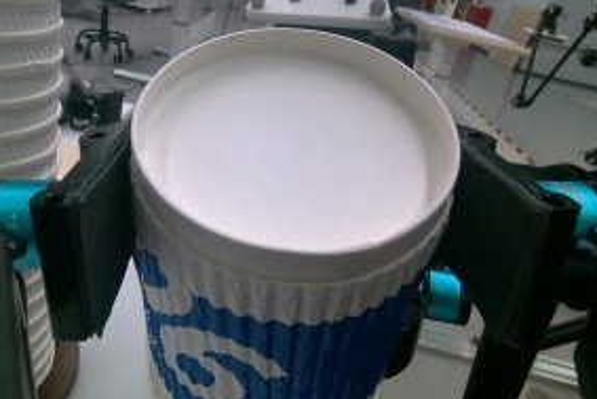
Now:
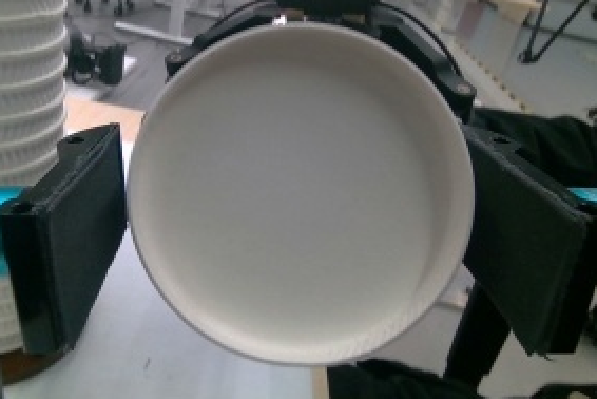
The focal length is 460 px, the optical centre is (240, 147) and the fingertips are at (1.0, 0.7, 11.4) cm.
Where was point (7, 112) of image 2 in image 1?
out of view
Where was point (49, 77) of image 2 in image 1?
[43, 125]
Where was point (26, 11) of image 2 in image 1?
[21, 60]
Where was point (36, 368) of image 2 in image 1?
out of view
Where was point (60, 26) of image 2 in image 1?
[55, 74]
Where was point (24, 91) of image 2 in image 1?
[17, 140]
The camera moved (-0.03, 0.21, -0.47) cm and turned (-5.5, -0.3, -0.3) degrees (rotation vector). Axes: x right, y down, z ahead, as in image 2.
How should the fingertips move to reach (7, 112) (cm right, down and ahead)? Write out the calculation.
Same point in image 1: out of view, so can't triangulate
Depth by eye ≈ 20.5 cm
Right of the camera = (x − centre x) × depth / focal length = (7 − 240) × 20.5 / 460 = -10.4 cm
Down from the camera = (y − centre y) × depth / focal length = (112 − 147) × 20.5 / 460 = -1.6 cm
Offset = (right, down, depth) − fingertips = (-10.4, -1.6, 20.5) − (1.0, 0.7, 11.4) = (-11.4, -2.3, 9.1) cm
Between the fingers? no
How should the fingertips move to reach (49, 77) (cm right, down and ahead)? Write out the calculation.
Same point in image 1: (43, 125)
Lens distortion: small
Corrected for the turn = (43, 125) rotated by (5.5, 0.3, 0.3) degrees = (44, 79)
Disparity in x = 44 − 49 = -5 px, too small to triangulate
Depth by eye ≈ 21.4 cm
Right of the camera = (x − centre x) × depth / focal length = (49 − 240) × 21.4 / 460 = -8.9 cm
Down from the camera = (y − centre y) × depth / focal length = (77 − 147) × 21.4 / 460 = -3.3 cm
Offset = (right, down, depth) − fingertips = (-8.9, -3.3, 21.4) − (1.0, 0.7, 11.4) = (-9.9, -4.0, 10.0) cm
Between the fingers? no
